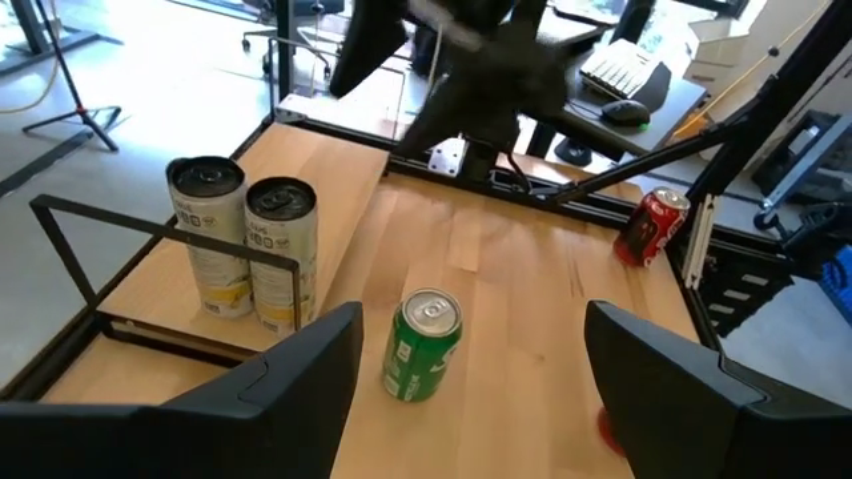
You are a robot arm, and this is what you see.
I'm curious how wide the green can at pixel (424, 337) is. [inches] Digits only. 2.3
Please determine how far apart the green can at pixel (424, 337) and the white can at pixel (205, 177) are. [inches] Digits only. 8.6
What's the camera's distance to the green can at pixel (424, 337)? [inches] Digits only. 14.5
